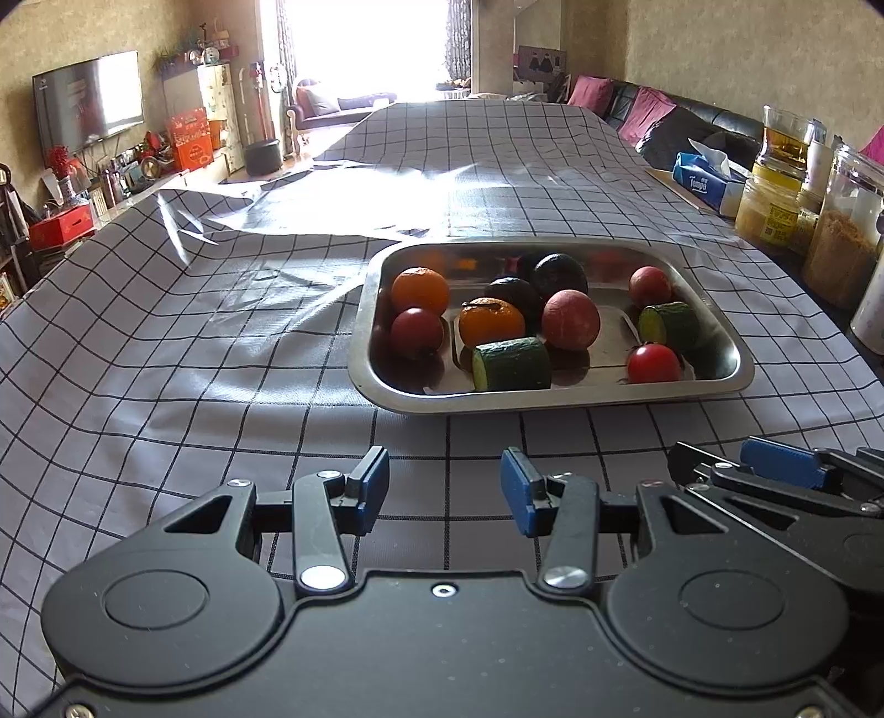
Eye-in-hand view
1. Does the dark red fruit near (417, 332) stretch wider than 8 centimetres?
no
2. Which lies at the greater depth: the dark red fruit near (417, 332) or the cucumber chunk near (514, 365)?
dark red fruit
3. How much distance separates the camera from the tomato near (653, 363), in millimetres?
220
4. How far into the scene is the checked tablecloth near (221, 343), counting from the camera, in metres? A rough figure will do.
0.28
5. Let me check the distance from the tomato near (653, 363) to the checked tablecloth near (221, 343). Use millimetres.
299
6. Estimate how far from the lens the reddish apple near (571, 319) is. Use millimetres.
248
